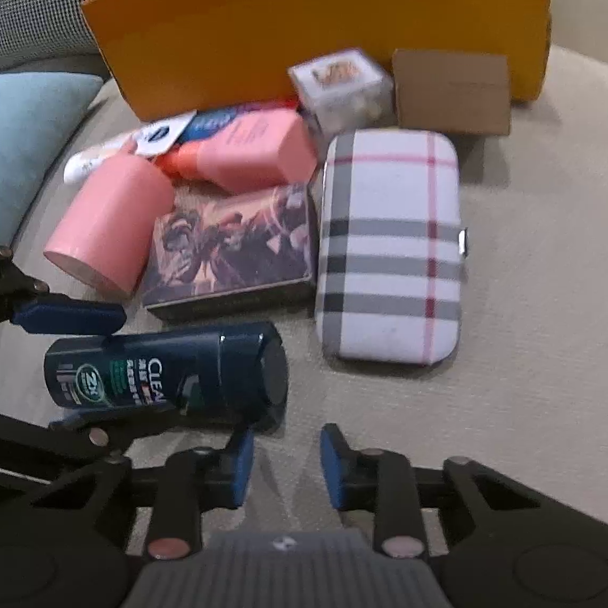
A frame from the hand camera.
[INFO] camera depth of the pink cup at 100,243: 19 cm
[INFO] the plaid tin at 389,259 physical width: 6 cm
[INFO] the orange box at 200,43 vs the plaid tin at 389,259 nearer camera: the plaid tin
